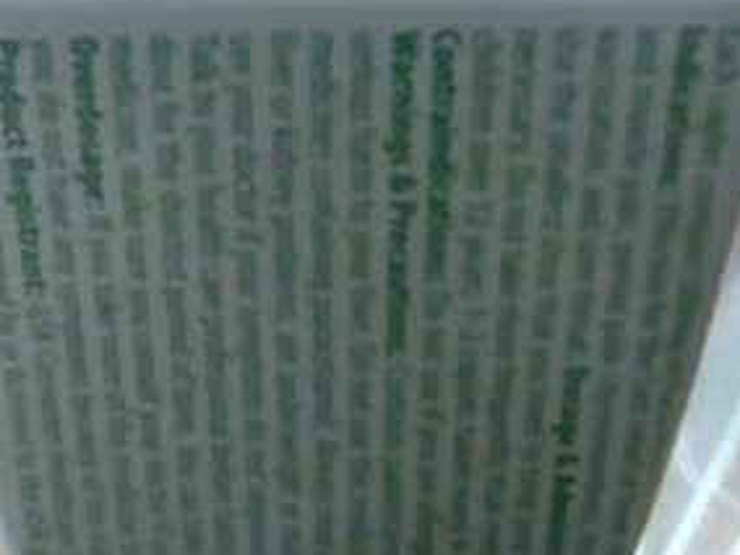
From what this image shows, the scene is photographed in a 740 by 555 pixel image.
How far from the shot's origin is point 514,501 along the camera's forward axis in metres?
0.062

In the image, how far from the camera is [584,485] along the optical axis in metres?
0.063

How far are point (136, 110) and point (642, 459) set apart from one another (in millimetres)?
43

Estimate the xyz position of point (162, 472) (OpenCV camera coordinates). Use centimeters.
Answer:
(-1.5, 1.4, 5.9)

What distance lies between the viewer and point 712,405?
0.263 meters

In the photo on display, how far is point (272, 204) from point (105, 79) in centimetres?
1.2

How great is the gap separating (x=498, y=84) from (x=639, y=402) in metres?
0.025

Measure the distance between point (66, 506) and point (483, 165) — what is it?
3.8 centimetres

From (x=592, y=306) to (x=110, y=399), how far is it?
0.033 m

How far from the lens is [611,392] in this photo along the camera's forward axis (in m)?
0.060

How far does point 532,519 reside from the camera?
6.3cm

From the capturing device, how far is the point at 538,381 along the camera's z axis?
0.194ft

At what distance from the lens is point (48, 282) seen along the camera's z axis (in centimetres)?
5.3

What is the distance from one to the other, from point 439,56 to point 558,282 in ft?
0.055

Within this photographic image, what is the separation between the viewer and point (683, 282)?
0.190ft

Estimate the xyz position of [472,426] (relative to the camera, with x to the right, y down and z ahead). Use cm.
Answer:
(0.7, 1.0, 6.0)

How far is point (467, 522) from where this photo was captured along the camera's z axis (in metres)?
0.063

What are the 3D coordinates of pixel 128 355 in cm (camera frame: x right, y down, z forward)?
(-1.6, 0.5, 5.5)
